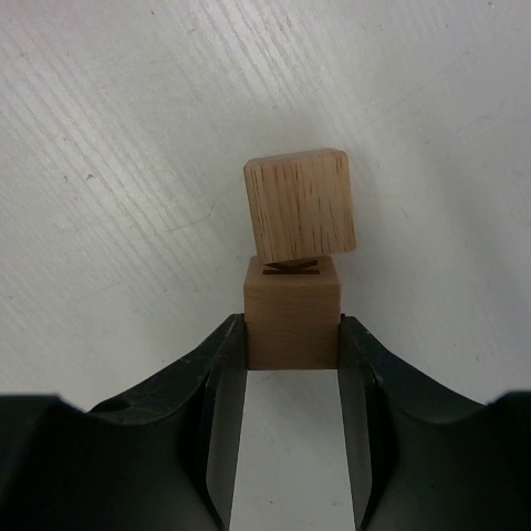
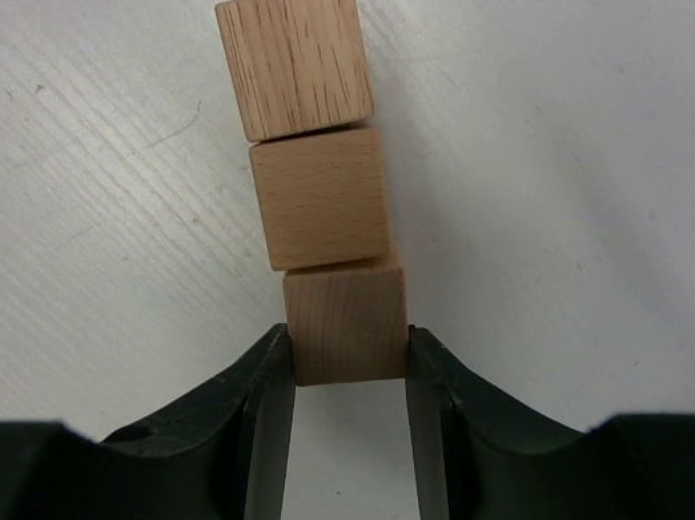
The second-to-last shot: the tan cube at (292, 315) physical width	3 centimetres.
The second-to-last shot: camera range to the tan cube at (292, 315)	13 centimetres.
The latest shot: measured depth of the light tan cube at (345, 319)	13 centimetres.
